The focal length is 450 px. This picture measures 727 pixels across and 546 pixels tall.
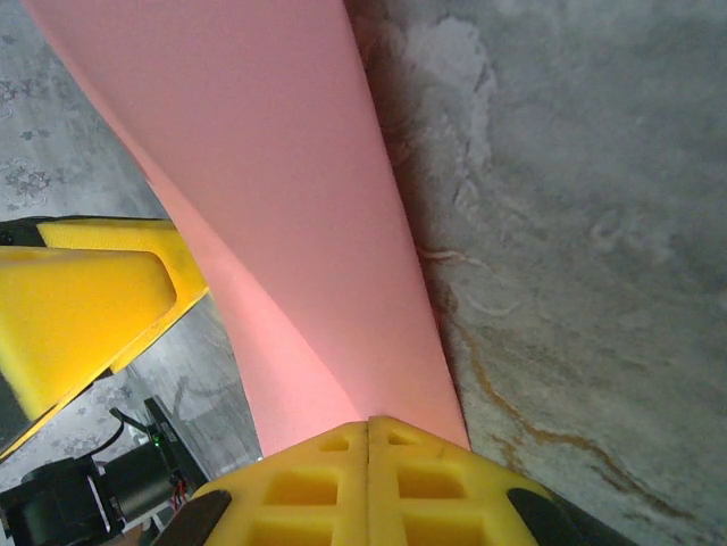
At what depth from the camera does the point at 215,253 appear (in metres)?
0.118

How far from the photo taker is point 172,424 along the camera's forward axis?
0.449 meters

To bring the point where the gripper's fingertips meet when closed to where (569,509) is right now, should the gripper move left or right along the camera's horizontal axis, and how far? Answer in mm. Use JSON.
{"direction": "right", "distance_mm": 27}

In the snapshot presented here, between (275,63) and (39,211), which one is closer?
(275,63)

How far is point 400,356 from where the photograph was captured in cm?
7.8

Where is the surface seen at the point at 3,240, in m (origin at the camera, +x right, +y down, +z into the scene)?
(-0.123, -0.011, 0.149)

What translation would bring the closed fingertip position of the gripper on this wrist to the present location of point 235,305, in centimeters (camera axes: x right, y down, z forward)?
(-3.7, -2.6, 3.2)

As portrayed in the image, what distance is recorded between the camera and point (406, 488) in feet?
0.234

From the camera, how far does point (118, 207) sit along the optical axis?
271mm

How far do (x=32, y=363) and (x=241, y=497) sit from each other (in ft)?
0.204

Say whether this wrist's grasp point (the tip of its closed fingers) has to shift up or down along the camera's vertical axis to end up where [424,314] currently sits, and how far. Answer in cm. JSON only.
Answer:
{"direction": "up", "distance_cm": 2.9}

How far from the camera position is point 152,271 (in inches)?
4.32

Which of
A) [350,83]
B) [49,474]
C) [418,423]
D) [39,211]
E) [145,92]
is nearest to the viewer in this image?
[350,83]

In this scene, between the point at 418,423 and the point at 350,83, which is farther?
the point at 418,423

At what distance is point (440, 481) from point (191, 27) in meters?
0.091

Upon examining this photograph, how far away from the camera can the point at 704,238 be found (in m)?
0.038

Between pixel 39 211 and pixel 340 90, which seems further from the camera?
pixel 39 211

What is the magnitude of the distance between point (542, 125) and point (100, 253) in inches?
4.00

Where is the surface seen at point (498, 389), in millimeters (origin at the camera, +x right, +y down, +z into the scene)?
(19, 17, 64)

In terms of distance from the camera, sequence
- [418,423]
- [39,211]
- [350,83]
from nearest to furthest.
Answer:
[350,83], [418,423], [39,211]

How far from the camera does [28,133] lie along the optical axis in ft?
1.943

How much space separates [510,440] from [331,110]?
56 mm

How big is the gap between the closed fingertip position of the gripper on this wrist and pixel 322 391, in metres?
0.019

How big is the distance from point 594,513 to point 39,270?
0.112m

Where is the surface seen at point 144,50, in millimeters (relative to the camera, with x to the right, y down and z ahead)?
(-48, -48, 95)

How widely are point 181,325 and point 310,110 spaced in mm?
199

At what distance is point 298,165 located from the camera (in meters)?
0.076
